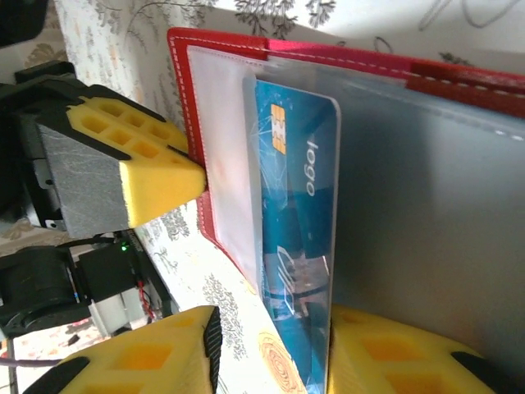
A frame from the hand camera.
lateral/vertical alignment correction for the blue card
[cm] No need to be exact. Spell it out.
Right one centimetre, up six centimetres.
